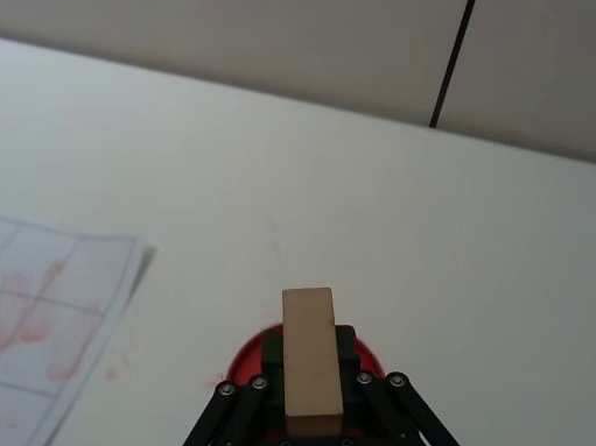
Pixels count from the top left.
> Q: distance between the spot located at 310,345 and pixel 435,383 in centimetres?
Roughly 9.5 cm.
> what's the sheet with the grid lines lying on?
it's lying on the white tabletop.
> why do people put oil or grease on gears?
it cuts down friction and wear so the gears turn smoothly and last longer.
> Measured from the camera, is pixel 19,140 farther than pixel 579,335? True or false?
True.
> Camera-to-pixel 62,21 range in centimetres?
Roughly 37.7 cm.
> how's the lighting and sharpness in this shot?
it's fairly dim and a bit soft, with the corners looking darker.
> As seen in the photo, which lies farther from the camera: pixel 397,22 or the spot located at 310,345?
Pixel 397,22.
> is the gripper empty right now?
no, it's holding a tan block.
